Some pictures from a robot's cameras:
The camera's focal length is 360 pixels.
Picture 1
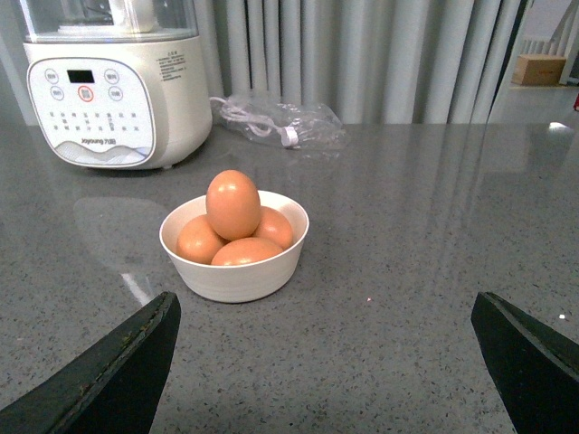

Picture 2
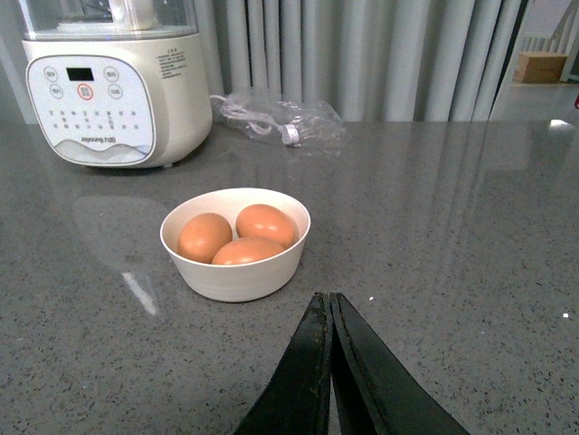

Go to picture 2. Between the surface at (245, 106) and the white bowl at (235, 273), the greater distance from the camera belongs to the surface at (245, 106).
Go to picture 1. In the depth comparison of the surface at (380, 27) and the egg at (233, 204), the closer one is the egg at (233, 204).
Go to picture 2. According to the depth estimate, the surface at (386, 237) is 34 cm from the camera.
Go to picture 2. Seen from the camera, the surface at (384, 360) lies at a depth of 7 cm.
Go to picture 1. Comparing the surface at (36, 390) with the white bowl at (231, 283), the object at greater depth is the white bowl at (231, 283).
